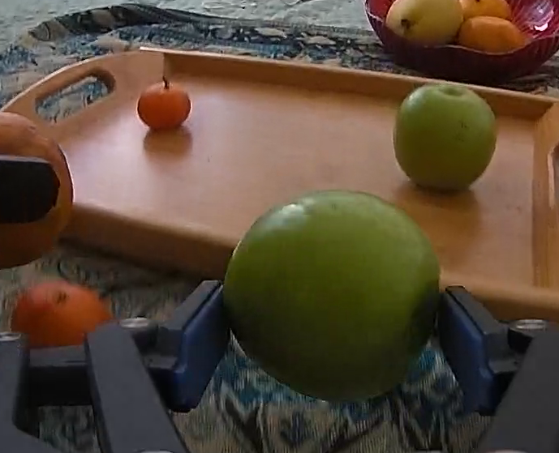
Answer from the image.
From the camera, how far is the small tangerine at (164, 106)? Roughly is fine. Not visible? Then just say "n/a".
=> 39cm
Which of the two, the big green apple at (332, 292) or the point at (183, 168), is further from the camera? Not visible? Then just say "n/a".
=> the point at (183, 168)
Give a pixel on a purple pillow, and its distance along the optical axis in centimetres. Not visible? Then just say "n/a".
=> n/a
Tell me the distance from the camera to the tray at (521, 232). Roughly is fine. Not visible? Then just say "n/a".
=> 29cm
What depth would a depth sensor at the camera report for the point at (305, 258)? Roughly is fine.
=> 12cm
